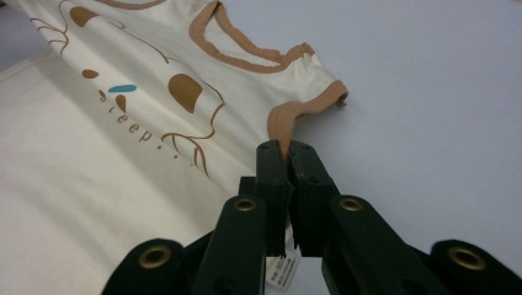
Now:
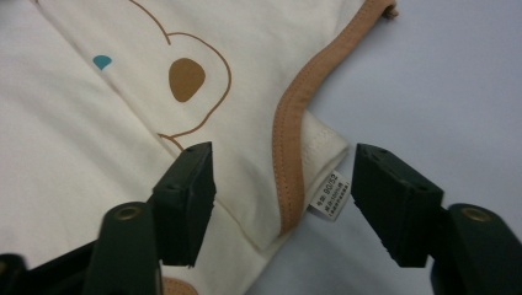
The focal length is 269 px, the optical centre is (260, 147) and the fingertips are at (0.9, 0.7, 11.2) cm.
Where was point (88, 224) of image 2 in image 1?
out of view
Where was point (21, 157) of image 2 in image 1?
[18, 247]
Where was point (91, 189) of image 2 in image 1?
[81, 275]
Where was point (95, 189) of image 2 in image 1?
[85, 275]
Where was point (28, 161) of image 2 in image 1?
[25, 250]
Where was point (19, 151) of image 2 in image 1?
[16, 241]
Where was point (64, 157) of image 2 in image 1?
[58, 245]
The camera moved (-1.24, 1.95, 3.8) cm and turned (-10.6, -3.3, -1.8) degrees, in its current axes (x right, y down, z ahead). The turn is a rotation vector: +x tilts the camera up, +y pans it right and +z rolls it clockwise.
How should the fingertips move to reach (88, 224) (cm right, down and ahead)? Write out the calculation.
In image 1: out of view, so can't triangulate
Depth by eye ≈ 12.7 cm
Right of the camera = (x - centre x) * depth / focal length = (88 - 260) * 12.7 / 269 = -8.1 cm
Down from the camera = (y - centre y) * depth / focal length = (224 - 147) * 12.7 / 269 = 3.6 cm
Offset = (right, down, depth) - fingertips = (-8.1, 3.6, 12.7) - (0.9, 0.7, 11.2) = (-9.0, 2.9, 1.5) cm
Would closing now pinch that exact spot? no
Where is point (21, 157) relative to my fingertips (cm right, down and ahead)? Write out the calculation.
In image 1: (18, 247)
Lens distortion: small
With the camera's turn undone = (18, 247) rotated by (10.6, 3.3, 1.8) degrees = (53, 184)
Disparity in x = 53 - 21 = 32 px
Pixels from centre = 53 - 260 = -207 px
Depth = (focal length * move right - pixels from centre * move ahead) / disparity = (269 * (-1.24) - (-207) * 3.8) / 32 = (-333.56 - (-786.6)) / 32 = 453.04 / 32 = 14.2 cm
Right of the camera ≈ -12.8 cm
Down from the camera ≈ 0.6 cm
Offset = (right, down, depth) - fingertips = (-12.8, 0.6, 14.2) - (0.9, 0.7, 11.2) = (-13.7, -0.1, 3.0) cm
Would closing now pinch that exact spot? no
